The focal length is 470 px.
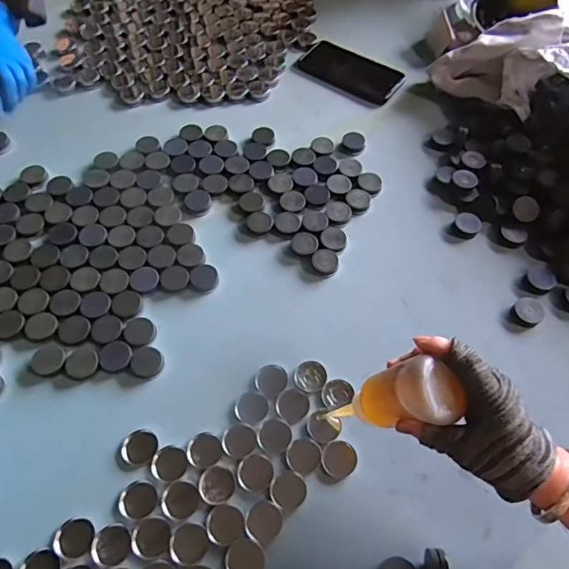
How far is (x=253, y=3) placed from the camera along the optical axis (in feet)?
2.791

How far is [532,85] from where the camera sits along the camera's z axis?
0.699 m

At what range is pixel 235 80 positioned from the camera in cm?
75.0

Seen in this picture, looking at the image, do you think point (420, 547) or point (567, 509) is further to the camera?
point (420, 547)

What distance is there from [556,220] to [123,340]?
53.3 centimetres

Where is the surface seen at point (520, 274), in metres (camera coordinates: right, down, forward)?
(0.288, -0.013, 0.568)

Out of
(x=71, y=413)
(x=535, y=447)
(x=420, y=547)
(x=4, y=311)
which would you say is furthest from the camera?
(x=4, y=311)

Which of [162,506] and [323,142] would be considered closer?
[162,506]

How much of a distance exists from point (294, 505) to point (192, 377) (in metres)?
0.163

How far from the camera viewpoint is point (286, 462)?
0.454m

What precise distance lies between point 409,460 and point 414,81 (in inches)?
22.46

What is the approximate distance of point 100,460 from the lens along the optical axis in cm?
45.7

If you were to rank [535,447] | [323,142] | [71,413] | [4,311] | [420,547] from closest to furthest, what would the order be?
[535,447] < [420,547] < [71,413] < [4,311] < [323,142]

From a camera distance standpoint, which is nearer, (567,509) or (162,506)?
(567,509)

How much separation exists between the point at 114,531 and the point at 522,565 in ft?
1.220

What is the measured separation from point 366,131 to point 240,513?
529 mm

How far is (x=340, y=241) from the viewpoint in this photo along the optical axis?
1.920ft

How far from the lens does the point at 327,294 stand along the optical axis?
0.557 m

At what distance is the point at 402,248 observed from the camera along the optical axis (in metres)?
0.588

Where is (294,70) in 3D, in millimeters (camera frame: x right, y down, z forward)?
(16, -348, 766)

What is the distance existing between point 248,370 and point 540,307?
34.5cm

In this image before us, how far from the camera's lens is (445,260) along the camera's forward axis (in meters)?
0.582

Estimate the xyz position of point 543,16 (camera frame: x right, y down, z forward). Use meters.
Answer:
(0.363, -0.375, 0.656)
